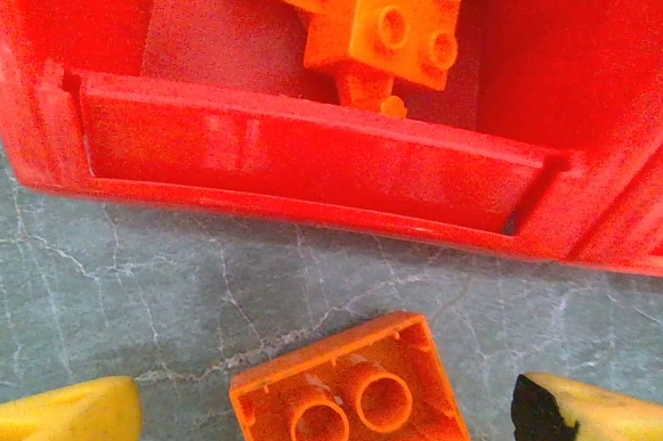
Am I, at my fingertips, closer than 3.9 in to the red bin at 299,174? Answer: Yes
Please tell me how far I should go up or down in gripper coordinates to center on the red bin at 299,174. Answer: Up by 1.7 in
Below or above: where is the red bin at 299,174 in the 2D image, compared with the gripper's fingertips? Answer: Above
